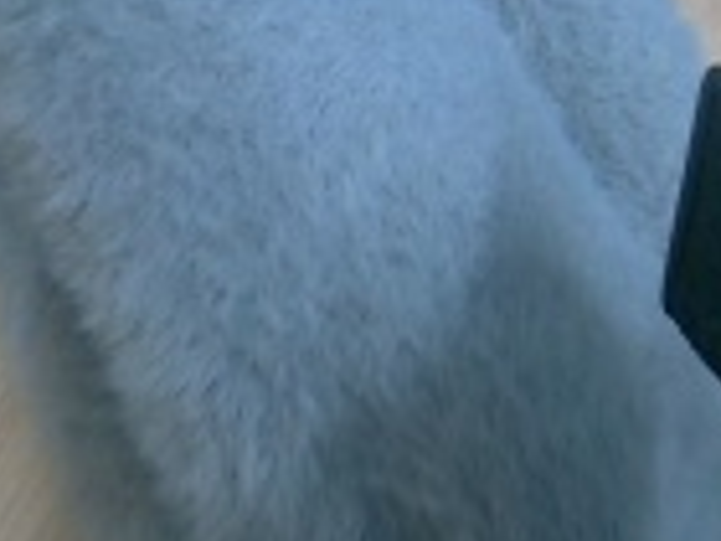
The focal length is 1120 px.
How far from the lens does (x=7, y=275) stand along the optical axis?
169mm

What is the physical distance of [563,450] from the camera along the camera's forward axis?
133 millimetres

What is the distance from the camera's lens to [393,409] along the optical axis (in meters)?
0.129

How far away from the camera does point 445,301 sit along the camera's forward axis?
0.432 feet

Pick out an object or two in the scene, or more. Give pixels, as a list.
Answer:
- mitten (301,203)

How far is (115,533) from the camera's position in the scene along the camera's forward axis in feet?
0.527

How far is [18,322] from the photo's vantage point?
169 millimetres

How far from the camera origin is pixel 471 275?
133 millimetres
